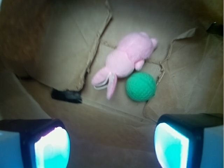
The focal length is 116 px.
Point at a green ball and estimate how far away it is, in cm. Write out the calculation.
Location: (140, 86)
Opposite edges: (125, 86), (156, 86)
Span in the image = 156 - 125 = 31 px
True span ~ 3.8 cm
Distance = focal length * true span / span in the image = 116 * 3.8 / 31 = 14.2 cm
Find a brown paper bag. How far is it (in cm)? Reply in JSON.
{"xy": [63, 45], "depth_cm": 17.8}
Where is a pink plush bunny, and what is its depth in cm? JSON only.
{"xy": [124, 60], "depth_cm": 13.7}
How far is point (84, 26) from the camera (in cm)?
17.4
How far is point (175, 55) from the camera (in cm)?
16.1
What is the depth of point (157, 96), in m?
0.17
